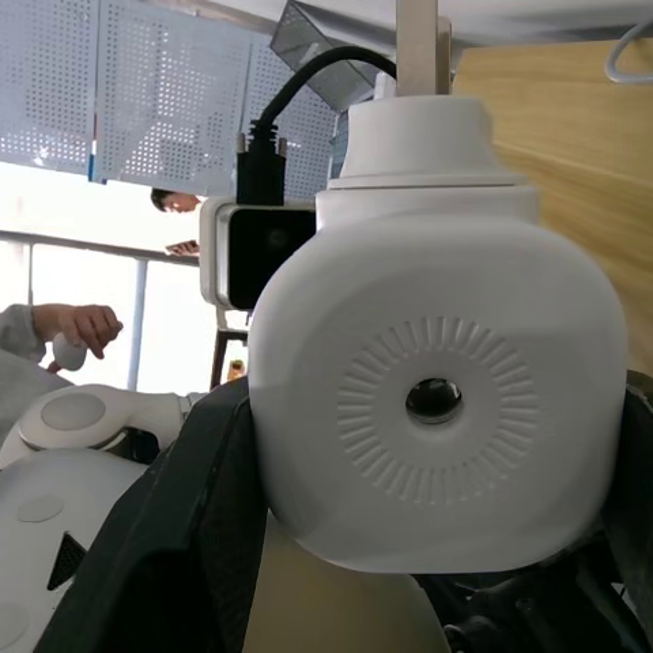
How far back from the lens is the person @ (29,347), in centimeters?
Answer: I'd say 95.5 cm.
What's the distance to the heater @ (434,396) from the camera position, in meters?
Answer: The depth is 0.082 m.
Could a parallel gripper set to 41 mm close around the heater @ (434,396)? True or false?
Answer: false
